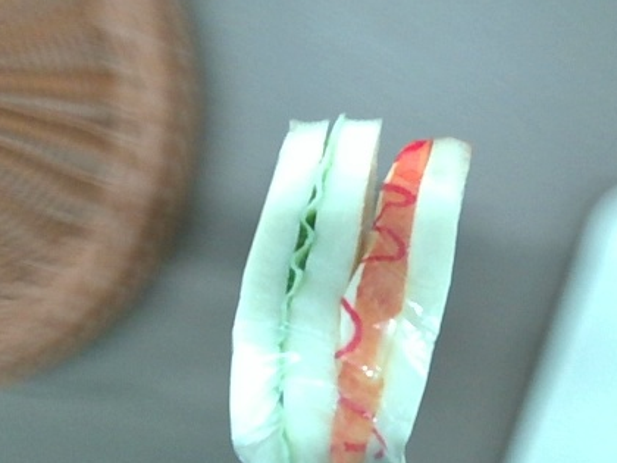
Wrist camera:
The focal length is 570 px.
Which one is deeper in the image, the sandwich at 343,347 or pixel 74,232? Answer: pixel 74,232
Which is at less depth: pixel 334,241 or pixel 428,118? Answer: pixel 334,241
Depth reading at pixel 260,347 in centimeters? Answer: 13.0
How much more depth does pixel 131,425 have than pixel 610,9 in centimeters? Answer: 6.5
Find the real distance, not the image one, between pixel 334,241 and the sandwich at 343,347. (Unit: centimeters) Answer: 2.5
